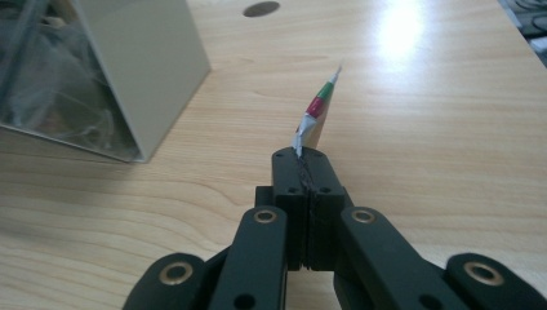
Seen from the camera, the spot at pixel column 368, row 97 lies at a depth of 21.0 centimetres.
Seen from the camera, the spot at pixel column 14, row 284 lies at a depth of 16.1 centimetres.
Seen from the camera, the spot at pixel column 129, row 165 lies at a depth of 20.9 centimetres.
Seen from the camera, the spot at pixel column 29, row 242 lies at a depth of 17.9 centimetres.
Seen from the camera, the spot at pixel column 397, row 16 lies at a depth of 28.3 centimetres.
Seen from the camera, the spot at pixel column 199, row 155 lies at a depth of 20.2 centimetres.
